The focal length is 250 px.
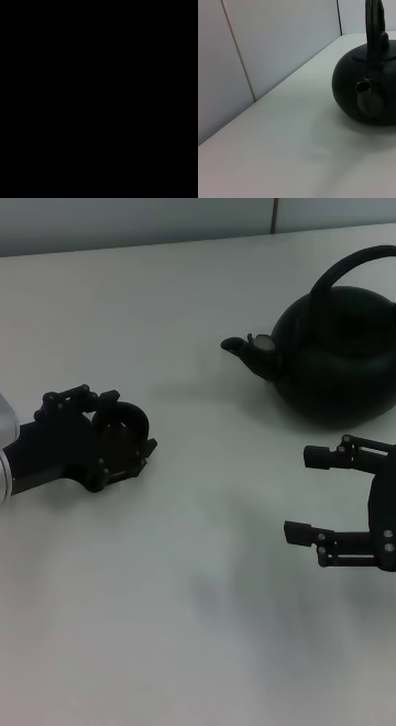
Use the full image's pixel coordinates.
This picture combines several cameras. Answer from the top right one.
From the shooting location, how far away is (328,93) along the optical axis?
1.419 feet

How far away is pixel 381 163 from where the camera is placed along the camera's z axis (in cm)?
26.4

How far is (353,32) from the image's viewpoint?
72.6cm

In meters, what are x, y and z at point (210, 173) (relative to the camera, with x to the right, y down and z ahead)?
(-0.105, 0.091, 0.315)

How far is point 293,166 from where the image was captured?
29.0 centimetres

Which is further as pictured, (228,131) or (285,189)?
(228,131)

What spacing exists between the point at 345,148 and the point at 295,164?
61 millimetres

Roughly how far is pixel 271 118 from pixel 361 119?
148 millimetres

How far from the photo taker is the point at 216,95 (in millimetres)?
401

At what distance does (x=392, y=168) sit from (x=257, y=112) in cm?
24.5

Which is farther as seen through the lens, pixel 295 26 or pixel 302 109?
pixel 295 26

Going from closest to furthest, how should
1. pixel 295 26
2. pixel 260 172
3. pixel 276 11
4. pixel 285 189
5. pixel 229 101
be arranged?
1. pixel 285 189
2. pixel 260 172
3. pixel 229 101
4. pixel 276 11
5. pixel 295 26

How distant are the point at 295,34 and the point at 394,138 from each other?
34.0 centimetres

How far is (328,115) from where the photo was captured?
36.9 cm

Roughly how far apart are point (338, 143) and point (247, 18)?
26.7 cm

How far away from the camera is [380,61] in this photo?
0.918 ft

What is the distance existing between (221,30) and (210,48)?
3.6cm

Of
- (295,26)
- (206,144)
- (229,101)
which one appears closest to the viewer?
(206,144)

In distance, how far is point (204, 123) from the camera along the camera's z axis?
15.32 inches

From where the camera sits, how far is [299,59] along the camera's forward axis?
1.898ft

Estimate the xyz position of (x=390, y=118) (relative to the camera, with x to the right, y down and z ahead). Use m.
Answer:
(0.110, 0.023, 0.295)

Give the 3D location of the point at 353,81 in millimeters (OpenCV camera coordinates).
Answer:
(67, -21, 296)

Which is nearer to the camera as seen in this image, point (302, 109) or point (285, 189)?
point (285, 189)
